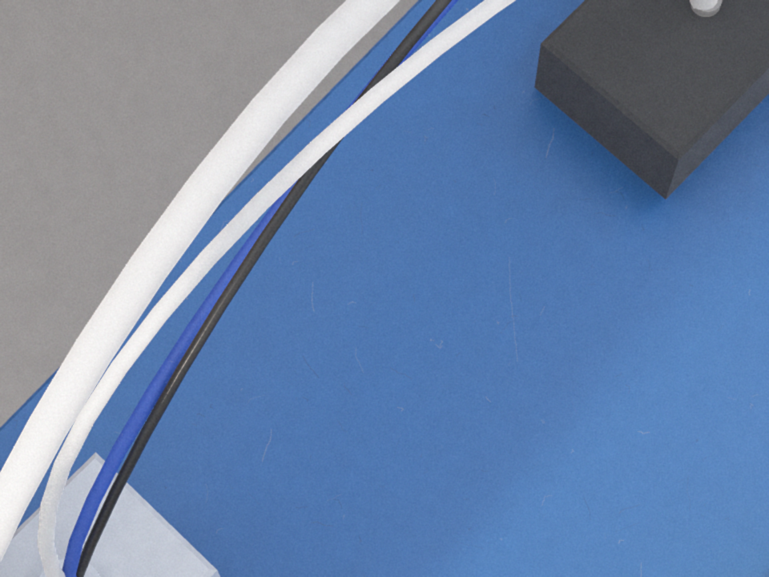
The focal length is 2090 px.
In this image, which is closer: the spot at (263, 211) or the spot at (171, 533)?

the spot at (263, 211)

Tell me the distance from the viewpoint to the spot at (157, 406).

around 71.2 cm

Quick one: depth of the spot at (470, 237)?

around 92.6 cm

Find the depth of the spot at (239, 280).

around 69.0 cm

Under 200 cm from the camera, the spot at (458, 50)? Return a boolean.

true

